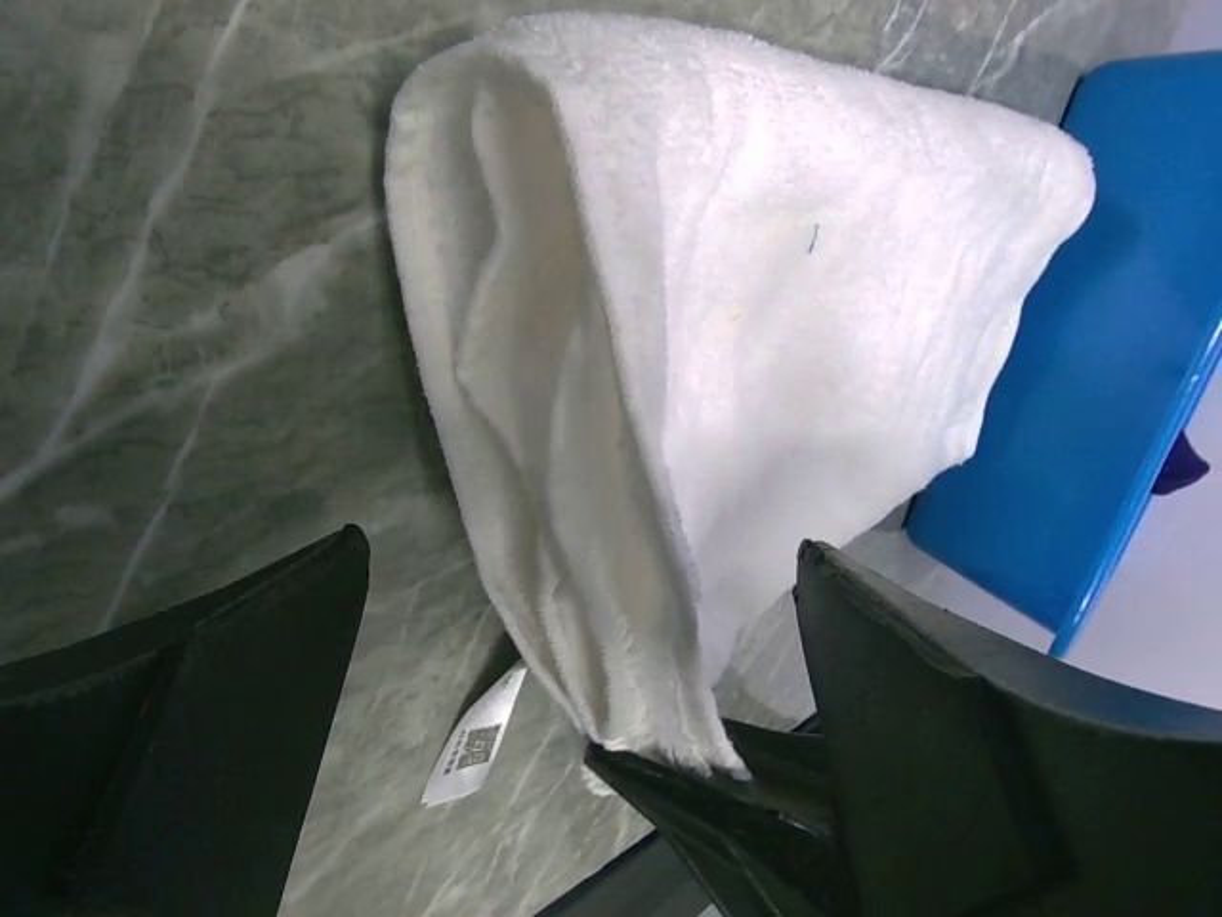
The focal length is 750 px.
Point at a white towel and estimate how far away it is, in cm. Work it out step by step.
Location: (718, 272)
Opposite edges: (582, 730), (772, 49)
Apparent size = √((772 - 582)² + (730 - 49)²) = 707 px
Actual size ≈ 17.1 cm
Distance from the camera = focal length · actual size / apparent size = 750 · 17.1 / 707 = 18.1 cm
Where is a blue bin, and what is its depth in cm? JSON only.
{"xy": [1114, 358], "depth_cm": 43.9}
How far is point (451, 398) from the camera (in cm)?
15.9
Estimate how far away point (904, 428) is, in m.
0.35
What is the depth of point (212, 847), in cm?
9.3
